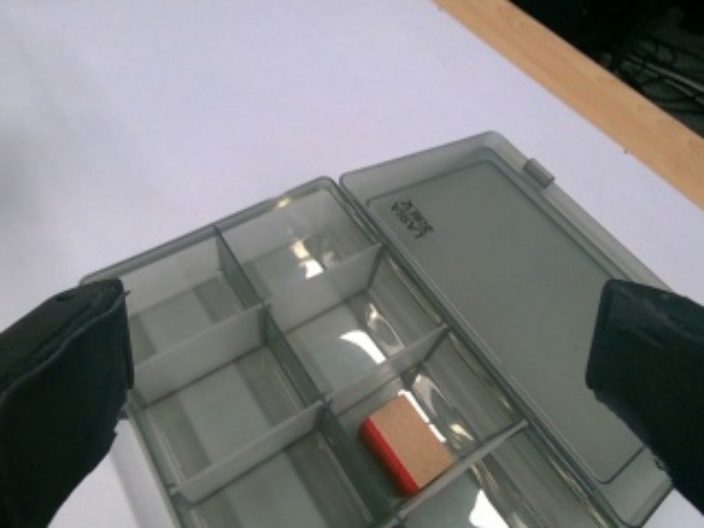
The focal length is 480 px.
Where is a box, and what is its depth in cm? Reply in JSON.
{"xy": [408, 280], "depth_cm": 22.6}
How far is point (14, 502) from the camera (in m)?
0.057
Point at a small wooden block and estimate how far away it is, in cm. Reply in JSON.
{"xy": [414, 456], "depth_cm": 19.8}
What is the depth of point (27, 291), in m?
0.244
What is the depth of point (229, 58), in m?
0.358
